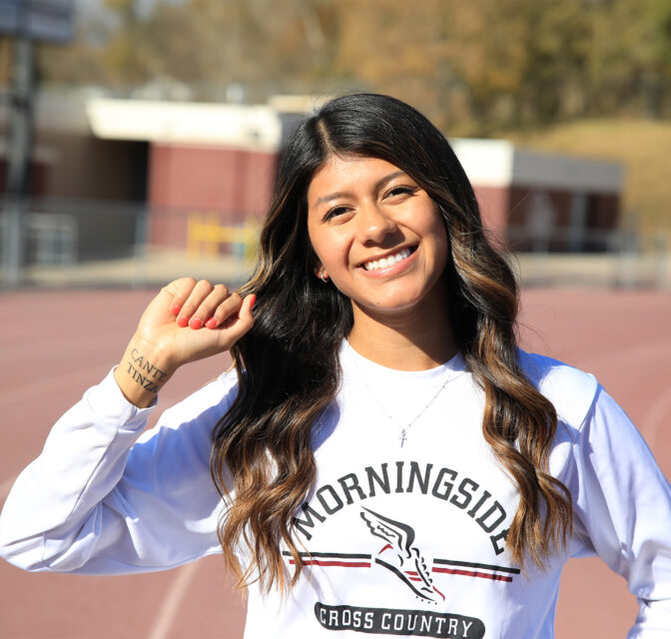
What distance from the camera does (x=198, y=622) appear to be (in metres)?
4.63

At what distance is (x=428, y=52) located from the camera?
60.7 meters

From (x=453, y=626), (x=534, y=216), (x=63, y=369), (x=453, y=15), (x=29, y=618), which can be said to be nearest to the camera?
(x=453, y=626)

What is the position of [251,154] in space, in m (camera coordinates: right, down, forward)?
(-2.67, -5.24, 30.42)

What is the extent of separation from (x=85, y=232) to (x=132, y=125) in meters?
5.51

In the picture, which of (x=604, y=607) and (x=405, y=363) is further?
(x=604, y=607)

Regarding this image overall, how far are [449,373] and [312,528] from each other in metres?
0.45

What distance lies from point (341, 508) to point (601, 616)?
336 centimetres

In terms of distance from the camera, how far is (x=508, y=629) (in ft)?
6.20

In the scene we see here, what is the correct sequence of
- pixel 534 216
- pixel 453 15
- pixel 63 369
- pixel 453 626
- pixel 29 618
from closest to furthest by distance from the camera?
1. pixel 453 626
2. pixel 29 618
3. pixel 63 369
4. pixel 534 216
5. pixel 453 15

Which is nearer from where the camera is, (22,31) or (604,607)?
(604,607)

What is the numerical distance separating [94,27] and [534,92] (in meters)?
36.6

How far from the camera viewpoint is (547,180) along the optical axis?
3541 centimetres

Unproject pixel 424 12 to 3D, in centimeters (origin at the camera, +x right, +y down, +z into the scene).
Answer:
(567, -1949, 6094)

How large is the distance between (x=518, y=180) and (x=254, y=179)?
29.7 feet

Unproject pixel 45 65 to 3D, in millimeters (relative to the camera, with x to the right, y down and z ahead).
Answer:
(-21454, -18795, 71000)

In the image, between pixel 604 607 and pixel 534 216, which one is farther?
pixel 534 216

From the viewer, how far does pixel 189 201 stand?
31578 millimetres

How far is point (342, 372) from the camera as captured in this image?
2.13 m

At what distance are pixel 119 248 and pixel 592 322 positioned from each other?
1524cm

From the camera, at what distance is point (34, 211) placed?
26.3 m

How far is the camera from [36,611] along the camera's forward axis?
15.3 ft

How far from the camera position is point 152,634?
4.48 metres
